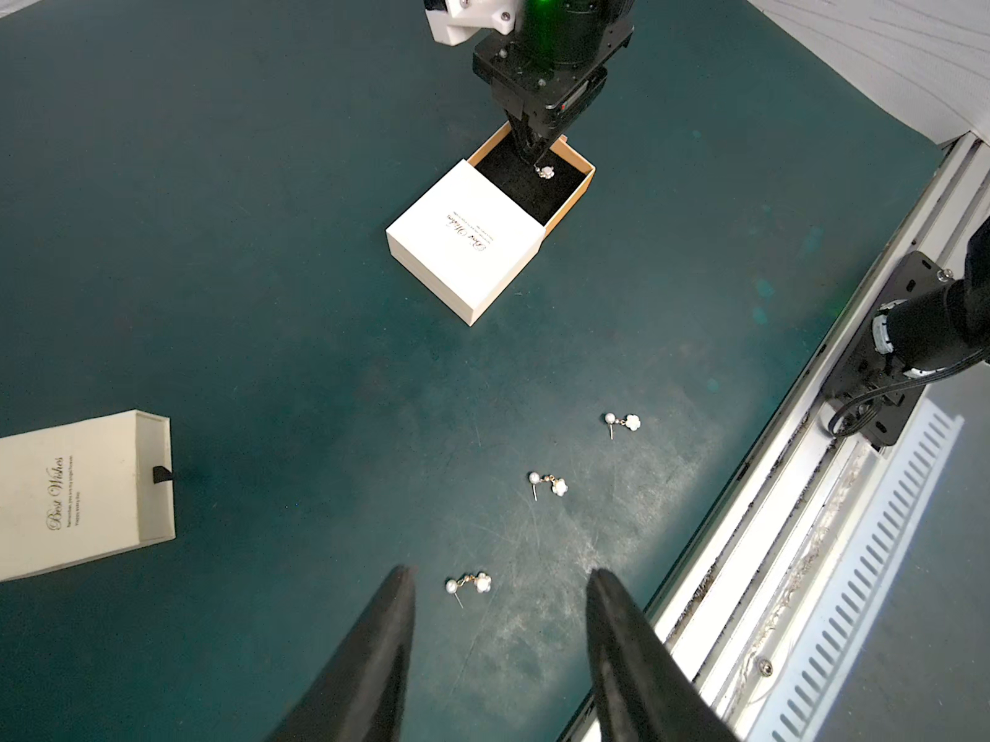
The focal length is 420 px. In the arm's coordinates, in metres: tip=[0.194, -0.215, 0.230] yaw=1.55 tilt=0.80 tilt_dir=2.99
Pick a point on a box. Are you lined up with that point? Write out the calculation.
Box: at (78, 501)
Spot straight below the gripper: (462, 533)
Gap right in the picture ~ -0.230 m
Gap up in the picture ~ 0.021 m
Picture right, in the arm's axes = (cos(yaw), sin(yaw)) = (cos(1.55), sin(1.55)) = (0.021, 1.000)
Picture up, in the arm's axes = (-sin(yaw), cos(yaw)) = (-1.000, 0.021)
Move = gap right * picture right + gap up * picture up = -0.230 * (0.021, 1.000) + 0.021 * (-1.000, 0.021) = (-0.026, -0.230) m
New position = tip + move = (0.194, -0.215) + (-0.026, -0.230) = (0.168, -0.445) m
Length of the move = sqrt((-0.026)**2 + (-0.230)**2) = 0.231 m
Lined up (within 0.02 m)? 0.231 >= 0.02, so no
